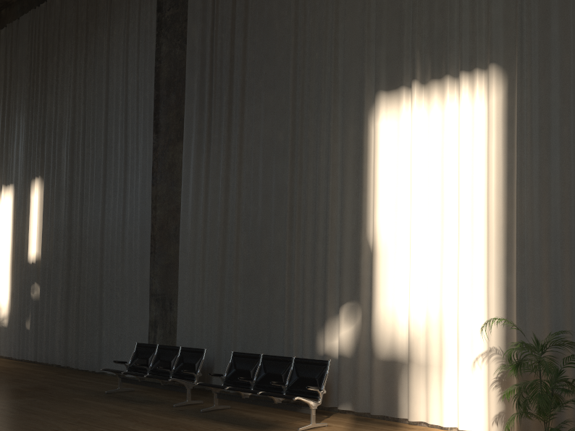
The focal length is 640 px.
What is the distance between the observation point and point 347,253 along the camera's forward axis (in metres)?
8.89

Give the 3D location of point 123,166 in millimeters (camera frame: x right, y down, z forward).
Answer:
(-3274, -957, 12803)

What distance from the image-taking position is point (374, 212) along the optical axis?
8640 millimetres

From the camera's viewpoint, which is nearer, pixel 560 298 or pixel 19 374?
pixel 560 298

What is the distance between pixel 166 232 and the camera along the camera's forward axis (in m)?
12.0

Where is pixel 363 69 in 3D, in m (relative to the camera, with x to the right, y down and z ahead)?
(1.05, -2.01, 9.10)

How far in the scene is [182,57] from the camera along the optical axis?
12.2m

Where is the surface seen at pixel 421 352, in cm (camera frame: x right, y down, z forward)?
(170, 174, 800)

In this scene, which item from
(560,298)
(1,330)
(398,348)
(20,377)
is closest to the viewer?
(560,298)

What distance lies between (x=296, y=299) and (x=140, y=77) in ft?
19.6

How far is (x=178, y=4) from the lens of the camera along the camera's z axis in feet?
40.9

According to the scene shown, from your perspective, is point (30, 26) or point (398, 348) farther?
point (30, 26)

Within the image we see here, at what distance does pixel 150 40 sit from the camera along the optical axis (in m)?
12.7

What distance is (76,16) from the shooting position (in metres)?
14.6

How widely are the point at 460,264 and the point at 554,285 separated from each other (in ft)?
3.73

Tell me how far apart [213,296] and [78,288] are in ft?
14.1

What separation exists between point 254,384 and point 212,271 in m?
2.67

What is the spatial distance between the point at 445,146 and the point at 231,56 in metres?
4.49

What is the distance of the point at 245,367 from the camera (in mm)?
8893

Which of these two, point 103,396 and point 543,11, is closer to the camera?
point 543,11

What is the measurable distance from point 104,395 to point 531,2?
821 cm

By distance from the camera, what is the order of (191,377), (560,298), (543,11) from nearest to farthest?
(560,298)
(543,11)
(191,377)

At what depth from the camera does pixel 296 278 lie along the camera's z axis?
31.0 feet
